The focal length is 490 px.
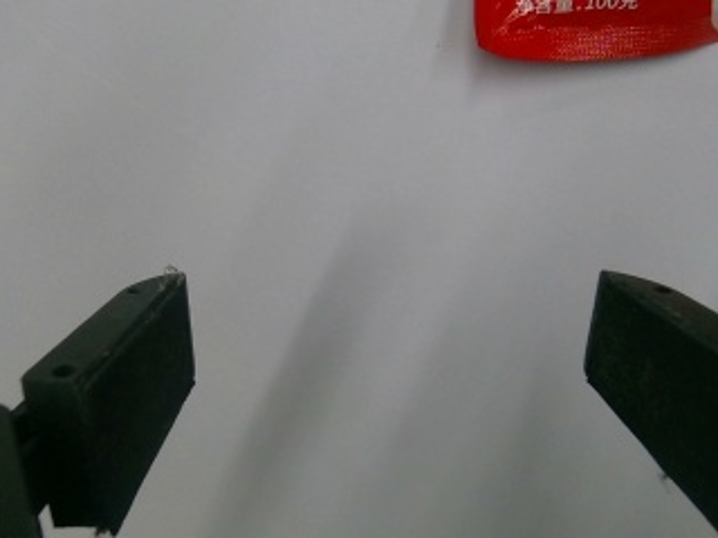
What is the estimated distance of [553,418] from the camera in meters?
0.16

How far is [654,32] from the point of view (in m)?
0.16

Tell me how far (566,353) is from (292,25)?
15.0cm

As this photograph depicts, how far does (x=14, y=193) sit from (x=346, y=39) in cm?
13.7

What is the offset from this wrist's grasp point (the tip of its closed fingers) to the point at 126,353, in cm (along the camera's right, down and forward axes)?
(-3.9, 0.5, -4.3)

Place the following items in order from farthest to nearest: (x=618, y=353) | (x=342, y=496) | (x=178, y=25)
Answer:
(x=178, y=25) → (x=342, y=496) → (x=618, y=353)

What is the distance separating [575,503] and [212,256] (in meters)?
0.14

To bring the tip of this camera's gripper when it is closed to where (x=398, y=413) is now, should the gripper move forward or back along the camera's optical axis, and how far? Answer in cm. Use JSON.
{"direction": "forward", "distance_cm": 4.7}

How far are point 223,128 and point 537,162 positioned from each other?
0.11 metres

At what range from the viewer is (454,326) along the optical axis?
0.16m

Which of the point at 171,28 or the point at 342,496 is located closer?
the point at 342,496

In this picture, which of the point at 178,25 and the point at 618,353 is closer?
the point at 618,353

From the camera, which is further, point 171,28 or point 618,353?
point 171,28

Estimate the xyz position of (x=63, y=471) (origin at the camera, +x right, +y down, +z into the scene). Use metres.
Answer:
(-0.040, 0.027, 0.063)

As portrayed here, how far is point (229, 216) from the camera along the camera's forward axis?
172 mm

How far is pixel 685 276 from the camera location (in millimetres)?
162

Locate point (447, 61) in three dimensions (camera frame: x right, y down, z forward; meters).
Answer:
(0.031, -0.074, 0.174)

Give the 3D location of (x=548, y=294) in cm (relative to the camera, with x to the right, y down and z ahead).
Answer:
(6.2, 0.9, 16.3)

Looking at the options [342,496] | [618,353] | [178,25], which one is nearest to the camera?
[618,353]

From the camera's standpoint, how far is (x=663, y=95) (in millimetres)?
169

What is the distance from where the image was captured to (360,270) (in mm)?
167

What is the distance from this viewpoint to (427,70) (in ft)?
0.57

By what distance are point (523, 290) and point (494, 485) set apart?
0.06 metres

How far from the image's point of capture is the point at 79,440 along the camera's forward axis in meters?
0.06

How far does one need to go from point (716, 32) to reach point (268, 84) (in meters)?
0.15

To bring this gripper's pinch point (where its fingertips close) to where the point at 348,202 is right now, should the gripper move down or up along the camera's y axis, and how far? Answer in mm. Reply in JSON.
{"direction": "up", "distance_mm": 30}

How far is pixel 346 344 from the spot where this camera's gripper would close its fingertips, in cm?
5.4
